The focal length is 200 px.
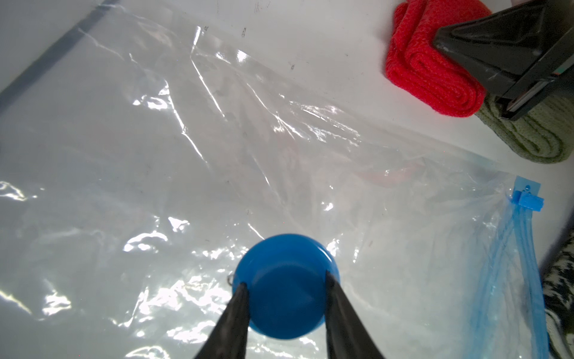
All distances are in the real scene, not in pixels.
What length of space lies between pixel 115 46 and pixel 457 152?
0.393 metres

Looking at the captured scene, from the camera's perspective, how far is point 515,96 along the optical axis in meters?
0.186

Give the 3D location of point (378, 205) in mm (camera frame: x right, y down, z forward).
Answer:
(101, 31, 219)

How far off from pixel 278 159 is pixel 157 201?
4.57 inches

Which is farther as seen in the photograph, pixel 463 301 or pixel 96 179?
pixel 463 301

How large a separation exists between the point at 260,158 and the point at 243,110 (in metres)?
0.049

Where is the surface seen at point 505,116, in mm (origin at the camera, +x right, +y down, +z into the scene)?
(233, -59, 213)

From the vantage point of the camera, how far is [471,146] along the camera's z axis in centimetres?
25.9

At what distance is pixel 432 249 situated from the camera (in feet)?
0.736

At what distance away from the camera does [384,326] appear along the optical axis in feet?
0.660

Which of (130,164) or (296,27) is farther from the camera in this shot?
(296,27)

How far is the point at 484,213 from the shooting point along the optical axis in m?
0.246

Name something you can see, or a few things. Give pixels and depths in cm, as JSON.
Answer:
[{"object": "round blue valve cap", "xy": [285, 254], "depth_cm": 9.2}]

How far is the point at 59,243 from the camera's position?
0.527ft

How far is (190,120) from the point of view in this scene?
195mm

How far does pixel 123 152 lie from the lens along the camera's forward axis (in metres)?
0.179

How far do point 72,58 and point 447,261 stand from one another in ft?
1.392

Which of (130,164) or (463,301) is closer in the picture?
(130,164)
